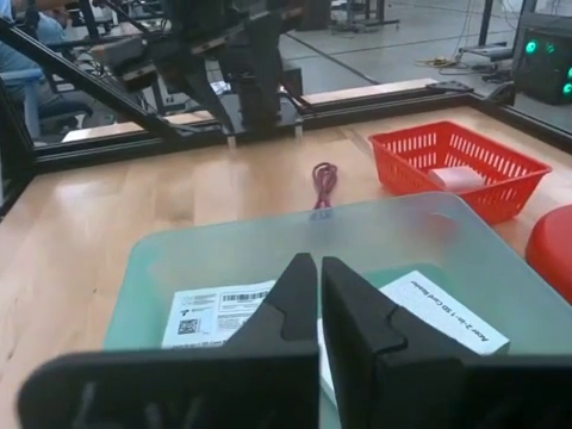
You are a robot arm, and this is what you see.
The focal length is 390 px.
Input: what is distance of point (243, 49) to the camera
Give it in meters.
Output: Looking through the camera, point (243, 49) is about 0.354 meters away.
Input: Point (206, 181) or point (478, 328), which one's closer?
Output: From the camera's viewpoint, the closer of point (478, 328) and point (206, 181) is point (478, 328).
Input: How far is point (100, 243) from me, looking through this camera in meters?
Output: The range from the camera to point (100, 243) is 0.418 meters.
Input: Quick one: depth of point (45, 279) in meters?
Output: In camera coordinates, point (45, 279) has a depth of 0.373 meters.
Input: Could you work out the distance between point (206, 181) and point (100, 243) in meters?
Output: The direct distance between point (206, 181) and point (100, 243) works out to 0.158 meters.
